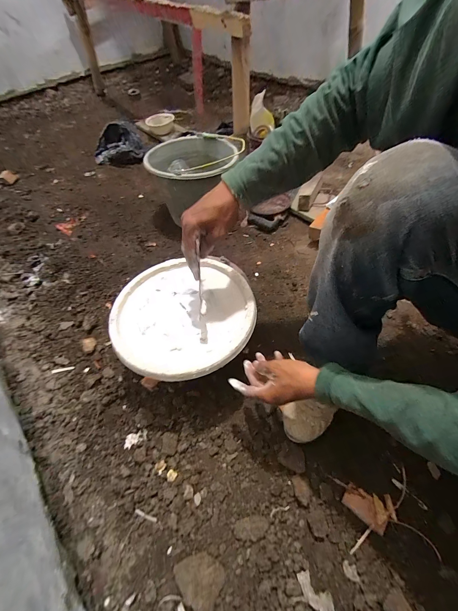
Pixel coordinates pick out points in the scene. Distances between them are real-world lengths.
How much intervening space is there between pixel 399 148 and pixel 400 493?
1.818 feet

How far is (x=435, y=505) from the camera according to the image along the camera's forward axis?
0.45 meters

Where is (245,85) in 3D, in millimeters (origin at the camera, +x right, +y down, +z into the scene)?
(62, -817, 977)

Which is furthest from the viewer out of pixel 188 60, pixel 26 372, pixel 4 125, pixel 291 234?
pixel 188 60

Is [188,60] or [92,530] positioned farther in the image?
[188,60]

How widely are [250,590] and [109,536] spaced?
0.26 m

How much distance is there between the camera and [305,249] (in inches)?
34.00

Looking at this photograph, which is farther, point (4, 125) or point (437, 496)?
point (4, 125)

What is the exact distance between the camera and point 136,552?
44.4 centimetres

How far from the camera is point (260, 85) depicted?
5.137 feet

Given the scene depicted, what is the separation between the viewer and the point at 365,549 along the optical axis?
16.59 inches

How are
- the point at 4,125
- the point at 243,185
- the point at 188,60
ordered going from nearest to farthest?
the point at 243,185
the point at 4,125
the point at 188,60

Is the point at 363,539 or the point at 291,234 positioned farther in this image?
the point at 291,234

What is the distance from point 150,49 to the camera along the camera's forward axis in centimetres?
183.6

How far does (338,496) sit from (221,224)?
525mm

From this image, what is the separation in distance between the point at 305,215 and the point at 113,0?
5.436 feet

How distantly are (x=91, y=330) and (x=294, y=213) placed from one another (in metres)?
0.77

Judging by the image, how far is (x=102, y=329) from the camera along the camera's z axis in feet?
2.38

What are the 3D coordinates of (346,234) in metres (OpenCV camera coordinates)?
(0.120, -0.073, 0.267)

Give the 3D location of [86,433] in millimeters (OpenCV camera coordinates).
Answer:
(-317, 285, 565)

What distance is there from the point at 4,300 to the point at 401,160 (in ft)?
3.25

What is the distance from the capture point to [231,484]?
496 millimetres

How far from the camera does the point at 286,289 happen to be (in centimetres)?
77.0
